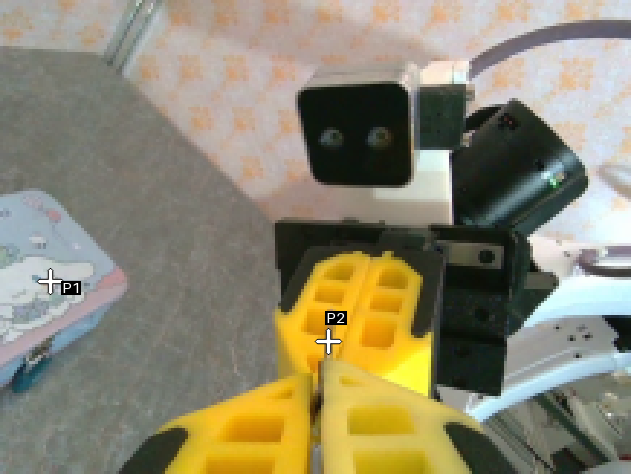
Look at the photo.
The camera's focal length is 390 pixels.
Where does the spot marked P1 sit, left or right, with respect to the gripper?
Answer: Left
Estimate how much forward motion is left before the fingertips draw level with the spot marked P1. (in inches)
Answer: 7.6 inches
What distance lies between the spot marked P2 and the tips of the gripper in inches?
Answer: 0.6 inches
